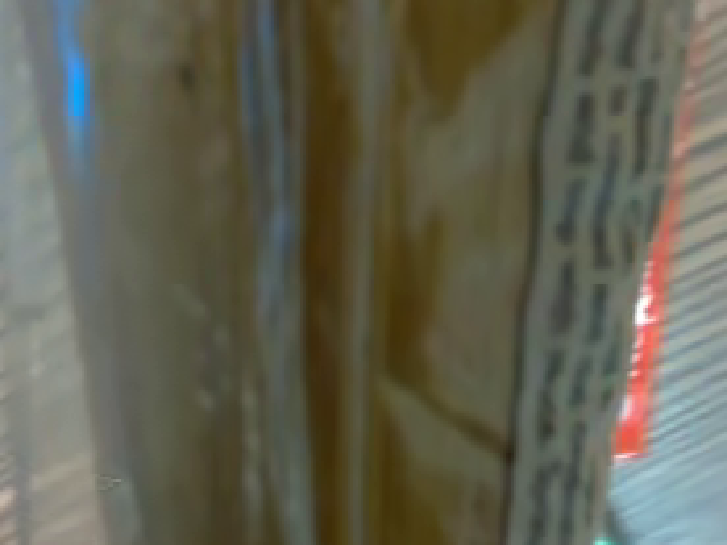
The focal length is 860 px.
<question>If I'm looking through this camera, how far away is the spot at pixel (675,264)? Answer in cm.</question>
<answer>~24.8cm</answer>
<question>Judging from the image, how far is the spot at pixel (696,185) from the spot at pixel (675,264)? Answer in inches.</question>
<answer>~0.9in</answer>
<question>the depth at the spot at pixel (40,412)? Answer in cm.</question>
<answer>~26.4cm</answer>
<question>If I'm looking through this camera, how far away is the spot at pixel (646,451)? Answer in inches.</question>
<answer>~10.8in</answer>
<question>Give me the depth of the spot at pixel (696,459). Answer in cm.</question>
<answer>~27.5cm</answer>
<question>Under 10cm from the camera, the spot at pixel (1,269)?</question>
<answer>no</answer>
